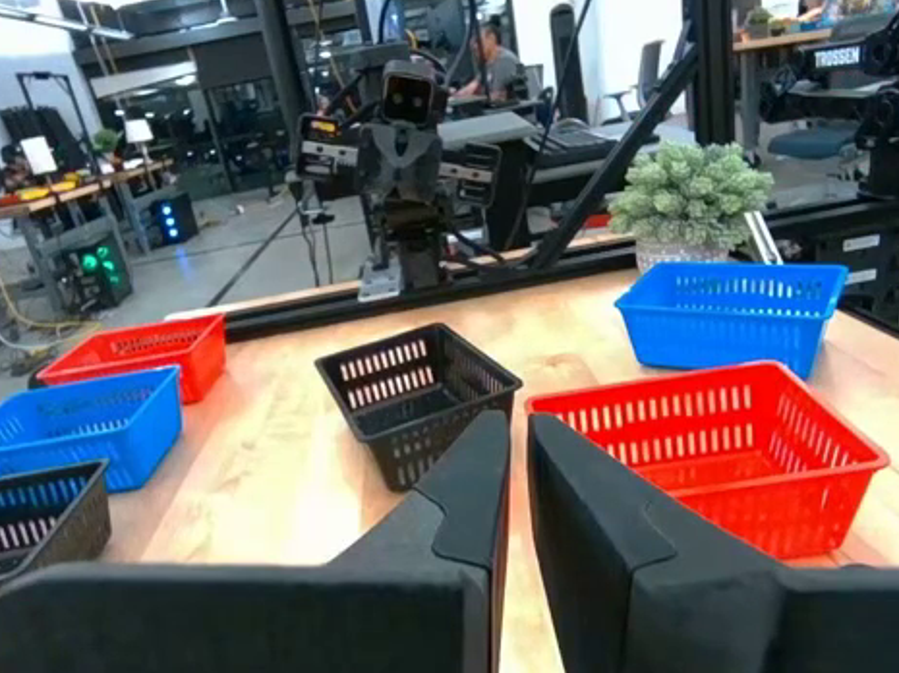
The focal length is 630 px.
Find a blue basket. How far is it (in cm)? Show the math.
Location: (714, 314)
Edge pixels: (623, 317), (826, 322)
Span in the image = √((826 − 623)² + (322 − 317)²) = 203 px
Real span ≈ 13.9 cm
Depth = focal length × real span ÷ span in the image = 630 × 13.9 ÷ 203 = 43.1 cm
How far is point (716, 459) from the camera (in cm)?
37.9
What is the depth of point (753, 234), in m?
0.668
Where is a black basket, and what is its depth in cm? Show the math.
Location: (414, 381)
Edge pixels: (354, 430), (477, 351)
Span in the image = √((477 − 354)² + (430 − 351)²) = 146 px
Real span ≈ 12.0 cm
Depth = focal length × real span ÷ span in the image = 630 × 12.0 ÷ 146 = 51.8 cm
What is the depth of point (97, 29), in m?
3.986
